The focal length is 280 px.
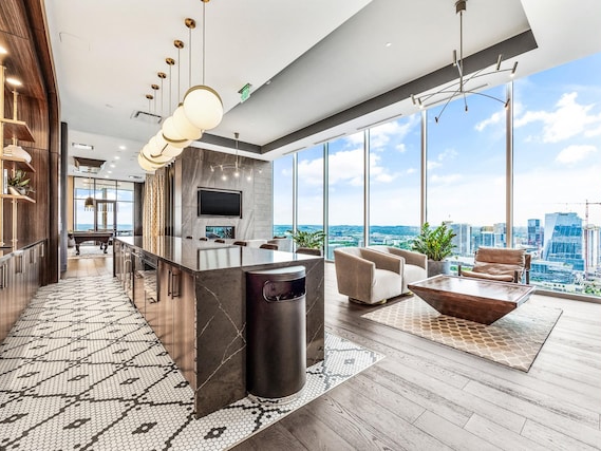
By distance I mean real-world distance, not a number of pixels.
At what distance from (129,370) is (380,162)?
6190 millimetres

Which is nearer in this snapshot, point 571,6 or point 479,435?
point 479,435

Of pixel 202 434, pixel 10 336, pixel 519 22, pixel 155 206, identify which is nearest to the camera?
pixel 202 434

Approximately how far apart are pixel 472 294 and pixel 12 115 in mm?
6757

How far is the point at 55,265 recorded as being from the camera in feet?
16.2

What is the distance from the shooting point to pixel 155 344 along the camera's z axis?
2.57 m

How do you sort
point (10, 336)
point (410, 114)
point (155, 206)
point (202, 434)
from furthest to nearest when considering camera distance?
point (155, 206) → point (410, 114) → point (10, 336) → point (202, 434)

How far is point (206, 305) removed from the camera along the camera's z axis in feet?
5.29

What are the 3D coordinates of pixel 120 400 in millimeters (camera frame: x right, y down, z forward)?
(-1156, 1126, 1749)

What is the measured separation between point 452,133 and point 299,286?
206 inches

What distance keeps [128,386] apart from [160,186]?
8.37 metres

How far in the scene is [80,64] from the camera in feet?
12.1

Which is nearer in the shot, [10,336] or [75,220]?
[10,336]

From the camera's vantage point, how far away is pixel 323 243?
26.3ft

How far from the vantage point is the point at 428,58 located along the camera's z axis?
4.07m

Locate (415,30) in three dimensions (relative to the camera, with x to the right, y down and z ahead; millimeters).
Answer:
(1414, -2412, 3502)

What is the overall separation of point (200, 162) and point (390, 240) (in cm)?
548

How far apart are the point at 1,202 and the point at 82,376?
9.68ft

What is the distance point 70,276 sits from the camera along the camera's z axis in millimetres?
5627

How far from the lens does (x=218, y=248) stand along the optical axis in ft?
9.38

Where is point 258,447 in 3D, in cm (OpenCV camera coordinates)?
(-22, 113, 142)

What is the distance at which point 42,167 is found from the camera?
4.44m

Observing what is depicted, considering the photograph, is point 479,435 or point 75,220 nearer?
point 479,435
